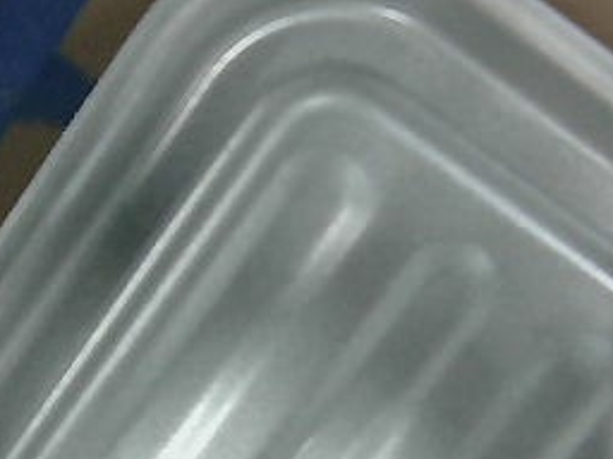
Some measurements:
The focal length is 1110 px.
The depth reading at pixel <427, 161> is 14.0 cm.
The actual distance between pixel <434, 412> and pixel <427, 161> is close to 3.3 cm.
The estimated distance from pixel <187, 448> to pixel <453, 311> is 3.9 cm.
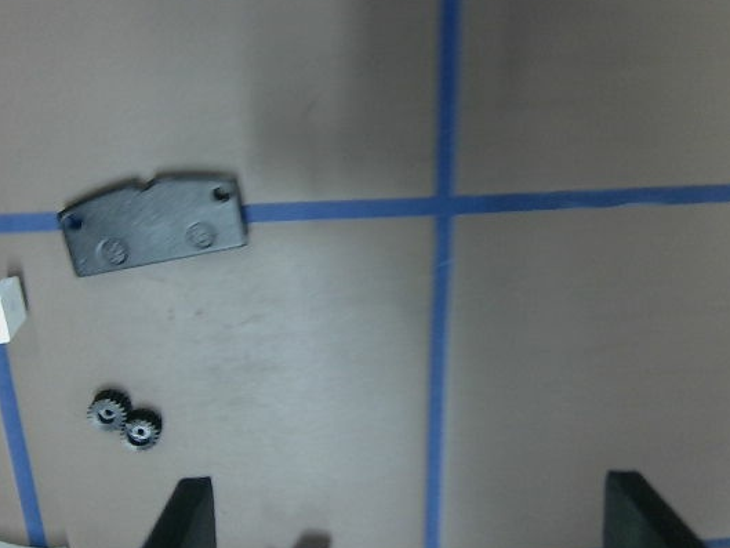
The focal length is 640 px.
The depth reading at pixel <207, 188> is 33.2 cm.
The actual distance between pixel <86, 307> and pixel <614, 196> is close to 30.1 cm.
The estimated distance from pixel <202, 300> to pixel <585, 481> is 26.9 cm.
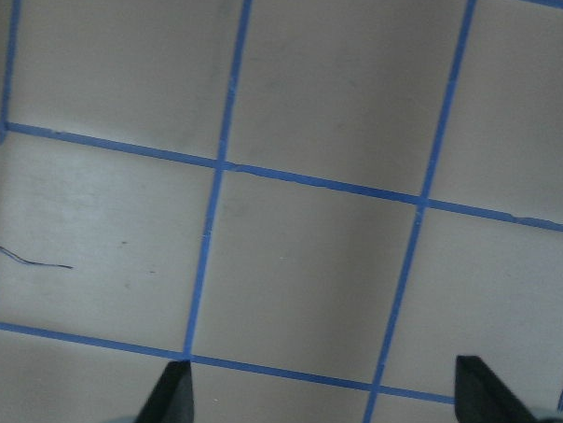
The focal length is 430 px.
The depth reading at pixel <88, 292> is 52.0 cm.
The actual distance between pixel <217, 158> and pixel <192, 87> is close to 8.2 cm.
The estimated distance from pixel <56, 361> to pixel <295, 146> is 39.3 cm.
